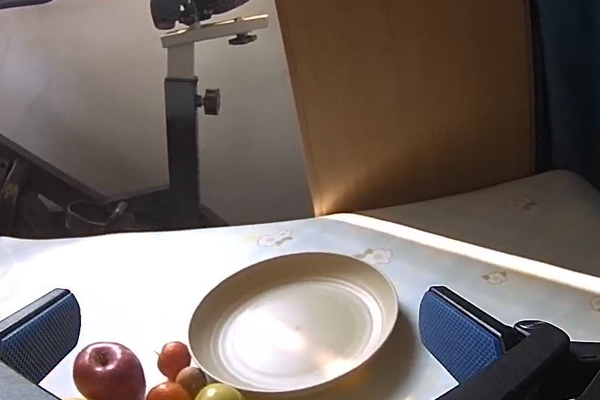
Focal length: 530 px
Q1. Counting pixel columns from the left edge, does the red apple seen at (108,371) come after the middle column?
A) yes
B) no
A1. B

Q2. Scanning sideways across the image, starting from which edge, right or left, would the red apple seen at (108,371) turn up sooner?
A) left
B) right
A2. A

